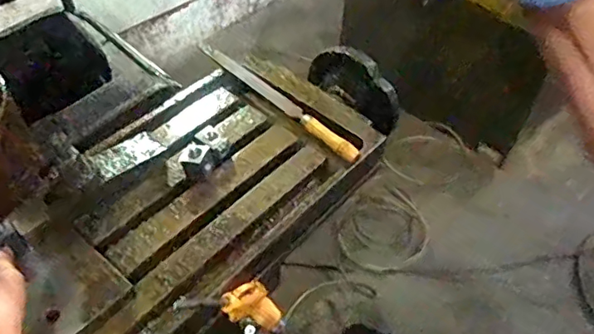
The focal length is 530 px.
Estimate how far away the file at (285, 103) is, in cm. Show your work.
Edge pixels: (200, 45), (357, 159)
Physical size ≈ 24.3 cm
Apparent size = sqrt((357 - 200)^2 + (159 - 45)^2) = 194 px
Depth = focal length * physical size / apparent size = 530 * 24.3 / 194 = 66.4 cm
